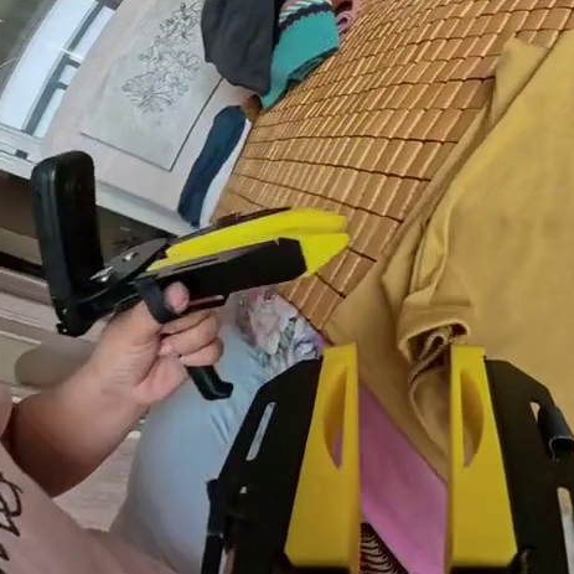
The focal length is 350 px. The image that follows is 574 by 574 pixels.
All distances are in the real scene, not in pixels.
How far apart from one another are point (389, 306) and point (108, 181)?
3.516 ft

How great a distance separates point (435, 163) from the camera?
25.8 cm

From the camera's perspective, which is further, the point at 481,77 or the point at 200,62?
the point at 200,62

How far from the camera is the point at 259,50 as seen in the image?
632mm

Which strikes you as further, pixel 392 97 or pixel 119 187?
pixel 119 187

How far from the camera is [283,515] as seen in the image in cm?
6.2

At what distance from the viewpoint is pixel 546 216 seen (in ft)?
0.522

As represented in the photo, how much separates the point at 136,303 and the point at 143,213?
1.061m

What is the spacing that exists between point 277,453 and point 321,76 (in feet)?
2.199

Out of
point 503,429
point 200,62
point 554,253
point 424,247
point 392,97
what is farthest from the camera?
point 200,62

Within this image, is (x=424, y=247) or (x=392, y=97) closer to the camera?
(x=424, y=247)

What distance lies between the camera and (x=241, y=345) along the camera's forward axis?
1.560ft

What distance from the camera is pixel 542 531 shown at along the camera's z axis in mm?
42

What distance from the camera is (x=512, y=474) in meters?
0.055

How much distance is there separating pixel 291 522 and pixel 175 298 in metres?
0.156

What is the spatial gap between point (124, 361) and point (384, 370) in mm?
174

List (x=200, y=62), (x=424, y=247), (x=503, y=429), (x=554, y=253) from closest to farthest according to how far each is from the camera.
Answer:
(x=503, y=429) < (x=554, y=253) < (x=424, y=247) < (x=200, y=62)

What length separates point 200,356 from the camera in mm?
240

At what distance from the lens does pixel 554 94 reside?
176 millimetres

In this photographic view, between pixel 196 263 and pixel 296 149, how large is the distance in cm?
36.8

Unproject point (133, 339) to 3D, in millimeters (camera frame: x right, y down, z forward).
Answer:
(-98, 29, 216)

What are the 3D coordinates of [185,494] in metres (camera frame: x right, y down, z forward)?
(-0.125, 0.214, 0.340)

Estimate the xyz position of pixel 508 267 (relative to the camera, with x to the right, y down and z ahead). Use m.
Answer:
(0.122, -0.015, 0.169)
